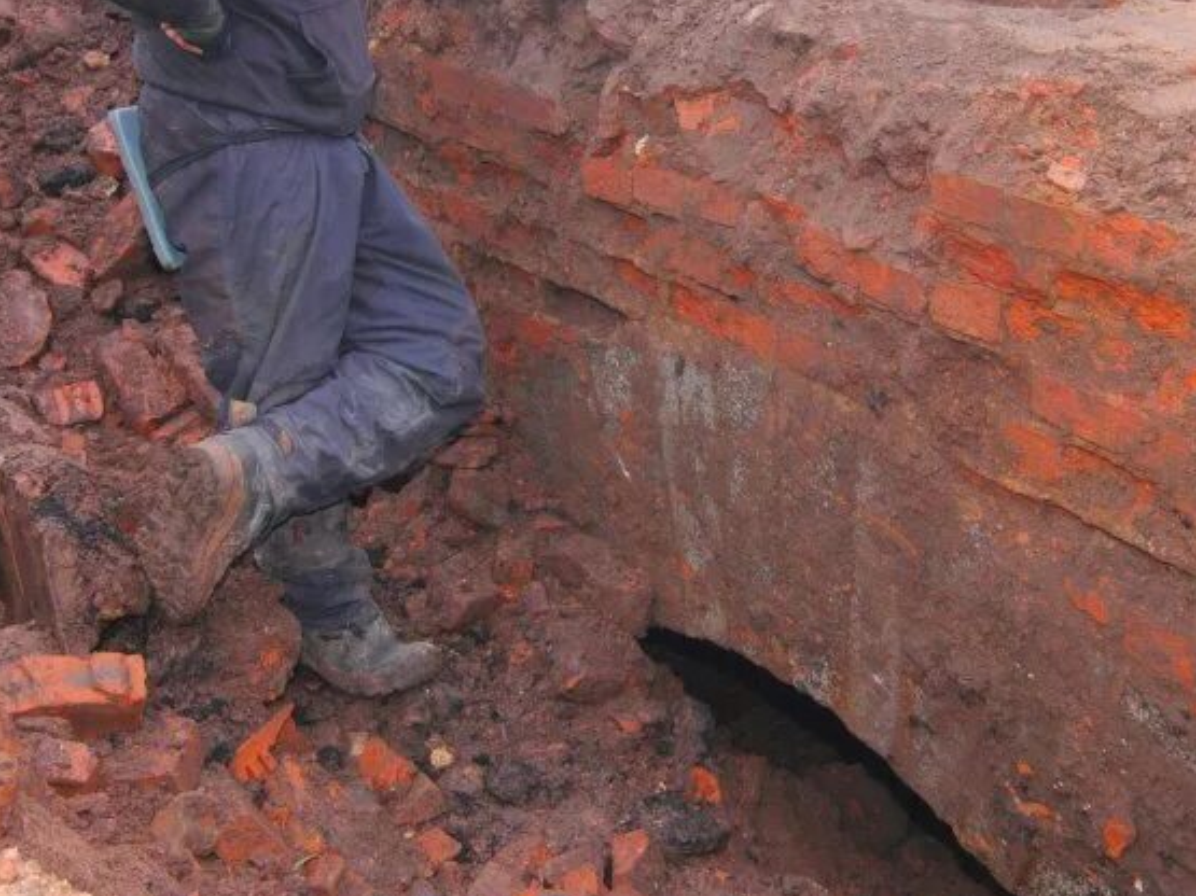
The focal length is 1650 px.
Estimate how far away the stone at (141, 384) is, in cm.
386.7
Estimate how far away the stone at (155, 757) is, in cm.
286.9
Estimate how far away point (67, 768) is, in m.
2.61
